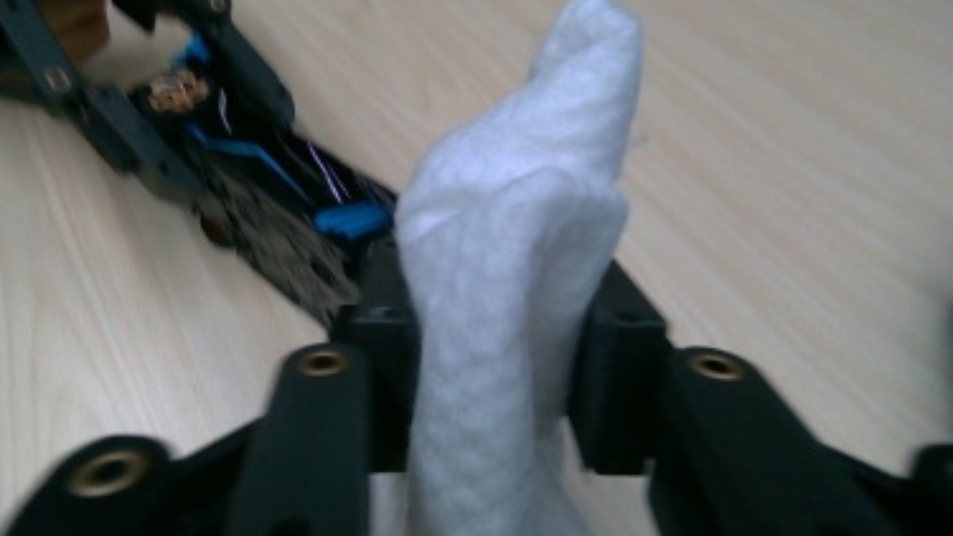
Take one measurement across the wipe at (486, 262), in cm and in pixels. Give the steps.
Physical size ≈ 3.0 cm
Edge pixels: (400, 254), (603, 275)
Apparent size = sqrt((603 - 400)^2 + (275 - 254)^2) = 204 px
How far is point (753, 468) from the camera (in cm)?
5.2
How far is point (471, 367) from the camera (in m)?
0.070
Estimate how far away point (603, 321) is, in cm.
7.4
